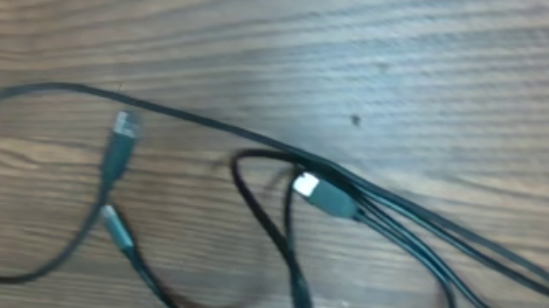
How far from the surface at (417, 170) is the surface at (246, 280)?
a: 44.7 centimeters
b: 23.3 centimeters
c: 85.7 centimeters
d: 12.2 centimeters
d

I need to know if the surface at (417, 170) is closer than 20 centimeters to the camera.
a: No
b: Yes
a

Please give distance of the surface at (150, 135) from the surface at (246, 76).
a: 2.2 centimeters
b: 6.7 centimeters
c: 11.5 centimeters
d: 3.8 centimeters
b

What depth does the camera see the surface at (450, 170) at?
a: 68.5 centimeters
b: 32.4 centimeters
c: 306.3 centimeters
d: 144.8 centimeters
b

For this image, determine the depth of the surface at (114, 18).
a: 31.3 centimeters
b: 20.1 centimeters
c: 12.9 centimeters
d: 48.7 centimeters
a

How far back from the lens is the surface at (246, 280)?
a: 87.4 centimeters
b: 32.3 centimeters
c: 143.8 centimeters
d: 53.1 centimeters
b

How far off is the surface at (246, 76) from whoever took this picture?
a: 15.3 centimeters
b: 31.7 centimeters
b

